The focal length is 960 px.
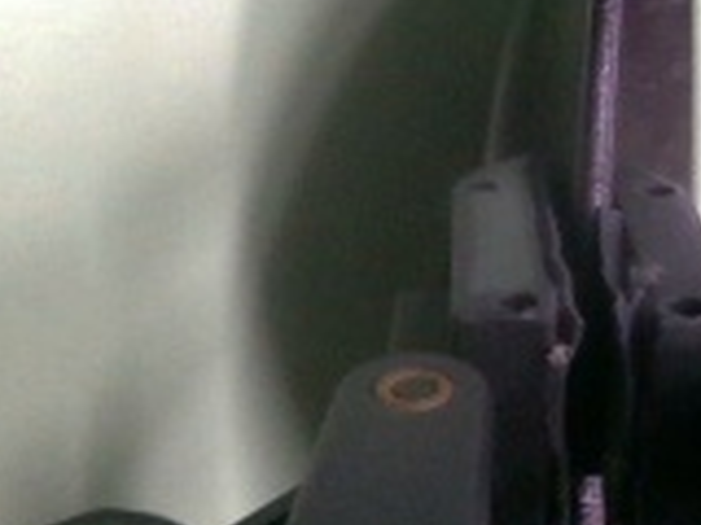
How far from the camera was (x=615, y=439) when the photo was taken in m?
0.085

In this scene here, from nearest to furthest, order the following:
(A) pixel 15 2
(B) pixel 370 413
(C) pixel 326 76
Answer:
1. (B) pixel 370 413
2. (A) pixel 15 2
3. (C) pixel 326 76

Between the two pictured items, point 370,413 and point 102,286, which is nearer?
point 370,413

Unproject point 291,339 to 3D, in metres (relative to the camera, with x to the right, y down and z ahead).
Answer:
(-0.010, 0.013, 0.169)

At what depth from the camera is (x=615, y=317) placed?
8.5 centimetres

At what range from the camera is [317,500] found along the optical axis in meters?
0.063

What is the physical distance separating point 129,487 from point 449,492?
9.2 cm

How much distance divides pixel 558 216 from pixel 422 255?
92 mm

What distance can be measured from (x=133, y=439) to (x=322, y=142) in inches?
2.35

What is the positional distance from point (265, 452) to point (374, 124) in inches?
2.50

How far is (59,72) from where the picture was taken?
0.132 meters

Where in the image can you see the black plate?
(637, 6)

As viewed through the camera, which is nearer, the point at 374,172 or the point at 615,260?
the point at 615,260

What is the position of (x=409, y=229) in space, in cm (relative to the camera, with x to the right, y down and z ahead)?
(1.2, -0.7, 19.2)

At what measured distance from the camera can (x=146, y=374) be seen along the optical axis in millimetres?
146

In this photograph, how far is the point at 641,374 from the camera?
0.264 ft

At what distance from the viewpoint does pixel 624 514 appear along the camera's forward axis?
8.5cm

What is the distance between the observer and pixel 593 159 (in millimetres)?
98
